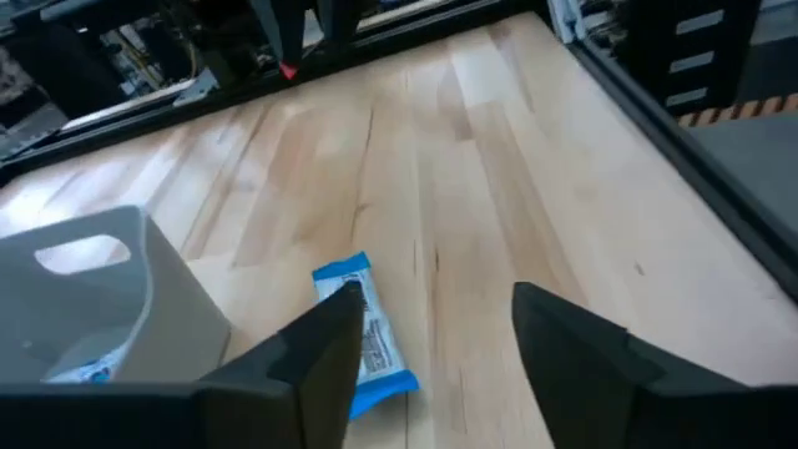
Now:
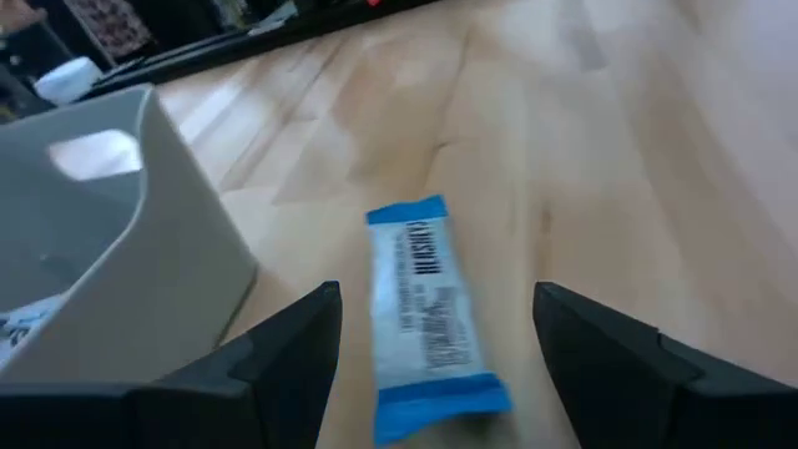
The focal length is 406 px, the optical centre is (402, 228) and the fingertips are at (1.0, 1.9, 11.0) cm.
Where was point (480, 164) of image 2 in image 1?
[390, 222]
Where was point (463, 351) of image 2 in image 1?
[388, 360]
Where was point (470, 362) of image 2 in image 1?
[394, 366]
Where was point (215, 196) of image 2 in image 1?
[190, 272]
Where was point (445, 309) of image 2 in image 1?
[375, 334]
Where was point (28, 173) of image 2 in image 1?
[22, 278]
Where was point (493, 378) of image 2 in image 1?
[407, 373]
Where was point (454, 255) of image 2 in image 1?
[377, 295]
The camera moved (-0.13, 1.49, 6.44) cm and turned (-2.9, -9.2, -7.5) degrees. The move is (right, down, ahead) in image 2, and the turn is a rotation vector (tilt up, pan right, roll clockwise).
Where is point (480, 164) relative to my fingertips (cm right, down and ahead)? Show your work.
Match in image 1: (390, 222)
Lens distortion: small
Without the rotation = (390, 222) rotated by (2.9, 9.2, 7.5) degrees = (458, 204)
Parallax in y = 204 − 164 = 40 px
Pixels from centre = 204 − 228 = -24 px
Depth = (focal length × move down − pixels from centre × move ahead) ÷ parallax = (406 × 1.49 − (-24) × 6.44) ÷ 40 = (604.94 − (-154.56)) ÷ 40 = 759.5 ÷ 40 = 19.0 cm
Right of the camera = (x − centre x) × depth ÷ focal length = (480 − 402) × 19.0 ÷ 406 = 3.7 cm
Down from the camera = (y − centre y) × depth ÷ focal length = (164 − 228) × 19.0 ÷ 406 = -3.0 cm
From the fingertips = (right, down, depth) − fingertips = (3.7, -3.0, 19.0) − (1.0, 1.9, 11.0) = (2.7, -4.9, 8.0) cm
Between the fingers? no
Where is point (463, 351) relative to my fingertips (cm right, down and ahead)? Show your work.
Match in image 1: (388, 360)
Lens distortion: small
Without the rotation = (388, 360) rotated by (2.9, 9.2, 7.5) degrees = (437, 339)
Parallax in x = 437 − 463 = -26 px
Pixels from centre = 437 − 402 = 35 px
Depth = (focal length × move right − pixels from centre × move ahead) ÷ parallax = (406 × (-0.13) − 35 × 6.44) ÷ (-26) = (-52.78 − 225.4) ÷ (-26) = -278.18 ÷ (-26) = 10.7 cm
Right of the camera = (x − centre x) × depth ÷ focal length = (463 − 402) × 10.7 ÷ 406 = 1.6 cm
Down from the camera = (y − centre y) × depth ÷ focal length = (351 − 228) × 10.7 ÷ 406 = 3.2 cm
From the fingertips = (right, down, depth) − fingertips = (1.6, 3.2, 10.7) − (1.0, 1.9, 11.0) = (0.6, 1.3, -0.3) cm
Between the fingers? maybe
